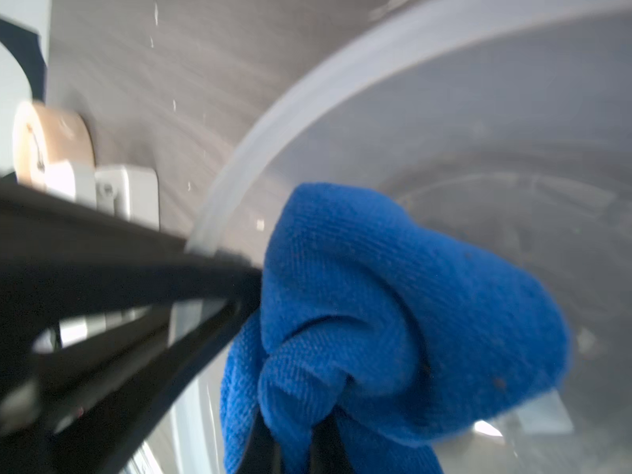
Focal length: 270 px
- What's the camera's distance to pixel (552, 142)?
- 90 mm
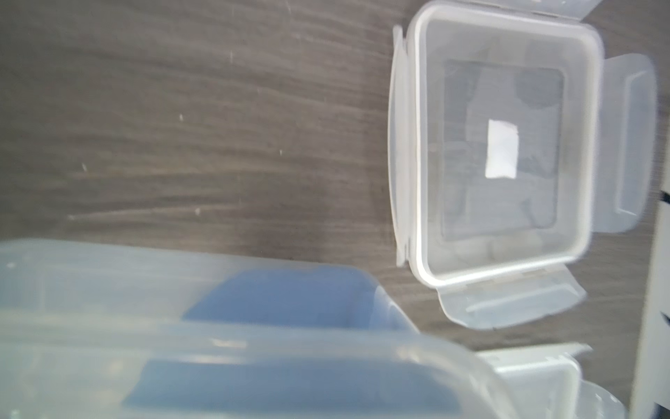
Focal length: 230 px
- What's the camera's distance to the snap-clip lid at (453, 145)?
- 163 mm
